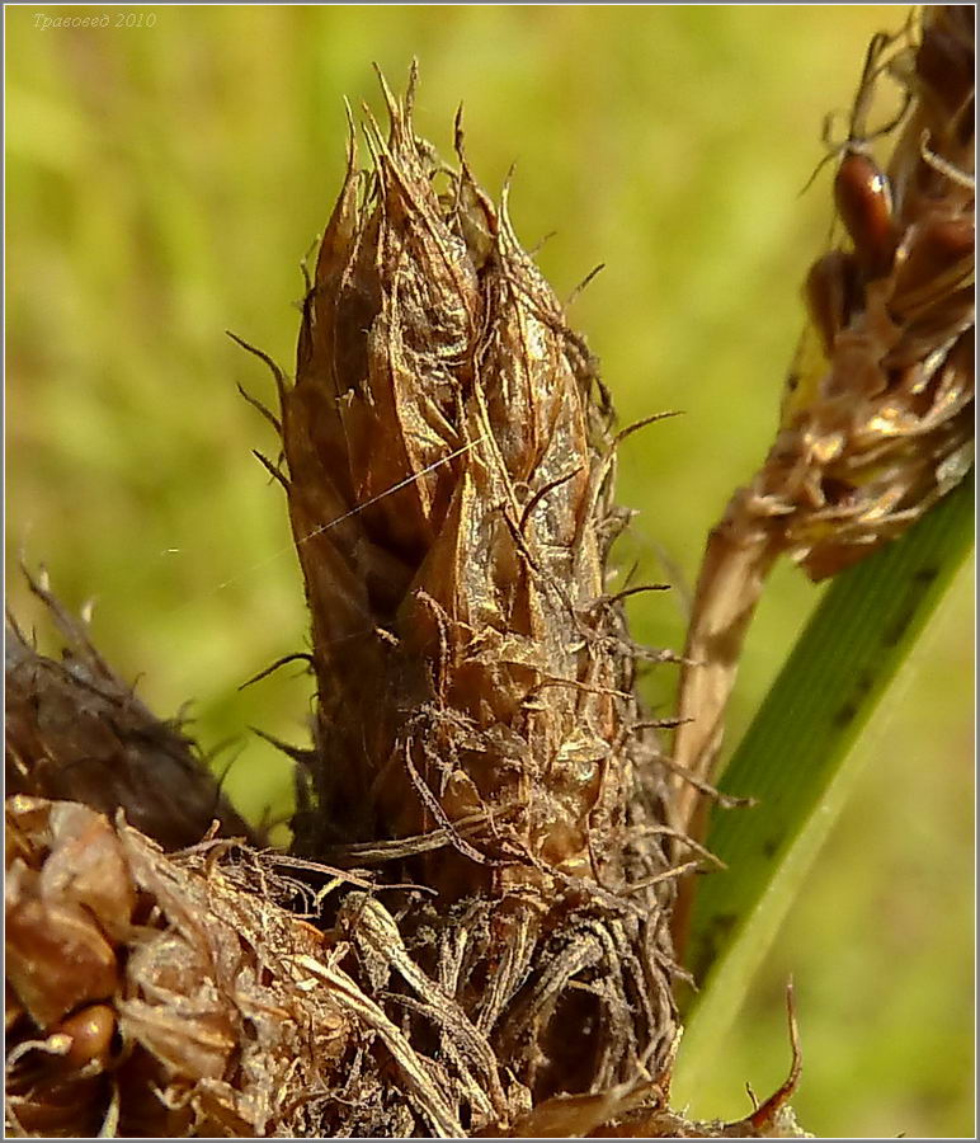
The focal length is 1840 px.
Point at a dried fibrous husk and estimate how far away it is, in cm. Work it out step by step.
Location: (470, 644)
Endpoints: (386, 88), (538, 1101)
Size in pixels = √((538 - 386)² + (1101 - 88)²) = 1024 px
Physical size ≈ 1.7 cm
Distance = focal length × physical size / size in pixels = 1840 × 1.7 / 1024 = 3.1 cm
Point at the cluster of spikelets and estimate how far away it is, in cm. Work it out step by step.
Location: (858, 368)
Endpoints: (687, 819), (973, 26)
Size in pixels = √((973 - 687)² + (819 - 26)²) = 843 px
Physical size ≈ 1.7 cm
Distance = focal length × physical size / size in pixels = 1840 × 1.7 / 843 = 3.7 cm
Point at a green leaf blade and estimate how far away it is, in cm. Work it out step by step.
Location: (809, 756)
Endpoints: (677, 1086), (971, 471)
Size in pixels = √((971 - 677)² + (1086 - 471)²) = 682 px
Physical size ≈ 1.4 cm
Distance = focal length × physical size / size in pixels = 1840 × 1.4 / 682 = 3.8 cm
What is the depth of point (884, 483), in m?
0.037
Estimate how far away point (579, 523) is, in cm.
3.1
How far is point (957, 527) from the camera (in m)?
0.037
